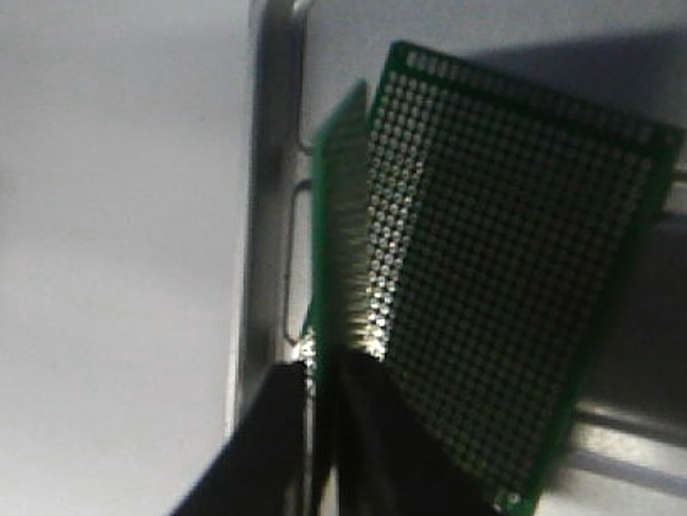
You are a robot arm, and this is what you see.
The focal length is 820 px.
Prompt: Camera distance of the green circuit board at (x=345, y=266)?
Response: 4.9 inches

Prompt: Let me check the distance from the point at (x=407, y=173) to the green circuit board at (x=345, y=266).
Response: 1.9 inches

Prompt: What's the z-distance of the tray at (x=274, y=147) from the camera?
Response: 7.3 inches

